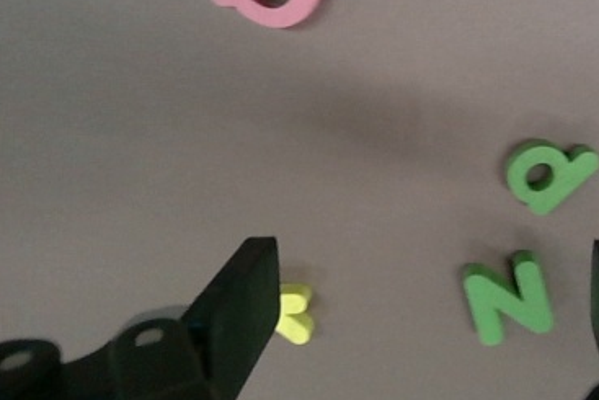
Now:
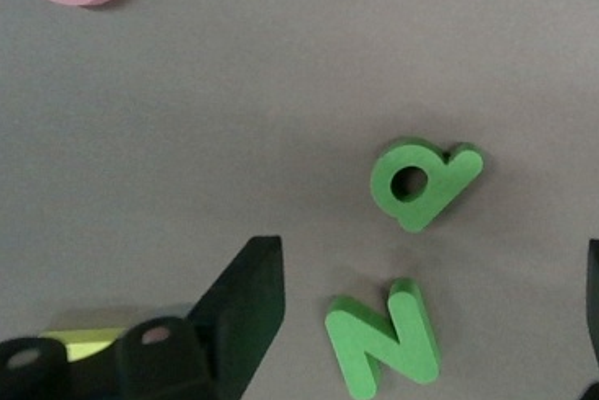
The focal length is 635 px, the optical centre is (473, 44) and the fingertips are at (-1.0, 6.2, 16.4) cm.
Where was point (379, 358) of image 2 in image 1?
[506, 312]
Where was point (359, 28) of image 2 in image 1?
[501, 50]
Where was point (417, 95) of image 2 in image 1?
[545, 105]
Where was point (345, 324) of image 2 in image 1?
[480, 285]
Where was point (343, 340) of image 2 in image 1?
[478, 298]
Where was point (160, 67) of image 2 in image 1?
[338, 78]
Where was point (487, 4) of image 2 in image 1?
out of view
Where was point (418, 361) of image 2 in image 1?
[536, 316]
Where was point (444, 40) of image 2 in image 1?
[570, 62]
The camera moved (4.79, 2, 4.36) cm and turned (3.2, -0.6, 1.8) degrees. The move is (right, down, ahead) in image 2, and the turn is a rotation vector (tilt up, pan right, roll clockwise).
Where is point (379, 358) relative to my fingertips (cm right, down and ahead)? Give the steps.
In image 1: (506, 312)
Lens distortion: small
Corrected for the turn = (506, 312) rotated by (-3.2, 0.6, -1.8) degrees = (523, 354)
Shift in x = 523 - 379 = 144 px
Pixels from centre = 523 - 473 = 50 px
Depth = (focal length × move right - pixels from centre × move ahead) / shift = (635 × 4.79 - 50 × 4.36) / 144 = (3041.65 - 218) / 144 = 2823.65 / 144 = 19.6 cm
Right of the camera = (x - centre x) × depth / focal length = (379 - 473) × 19.6 / 635 = -2.9 cm
Down from the camera = (y - centre y) × depth / focal length = (358 - 44) × 19.6 / 635 = 9.7 cm
Offset = (right, down, depth) - fingertips = (-2.9, 9.7, 19.6) - (-1.0, 6.2, 16.4) = (-1.9, 3.5, 3.2) cm
If I closed now, would that point be between the fingertips? no
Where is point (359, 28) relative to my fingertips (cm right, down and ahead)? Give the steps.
In image 1: (501, 50)
Lens distortion: small
Corrected for the turn = (501, 50) rotated by (-3.2, 0.6, -1.8) degrees = (508, 85)
Shift in x = 508 - 359 = 149 px
Pixels from centre = 508 - 473 = 35 px
Depth = (focal length × move right - pixels from centre × move ahead) / shift = (635 × 4.79 - 35 × 4.36) / 149 = (3041.65 - 152.6) / 149 = 2889.05 / 149 = 19.4 cm
Right of the camera = (x - centre x) × depth / focal length = (359 - 473) × 19.4 / 635 = -3.5 cm
Down from the camera = (y - centre y) × depth / focal length = (28 - 44) × 19.4 / 635 = -0.5 cm
Offset = (right, down, depth) - fingertips = (-3.5, -0.5, 19.4) - (-1.0, 6.2, 16.4) = (-2.5, -6.7, 3.0) cm
If I closed now, would that point be between the fingertips? no
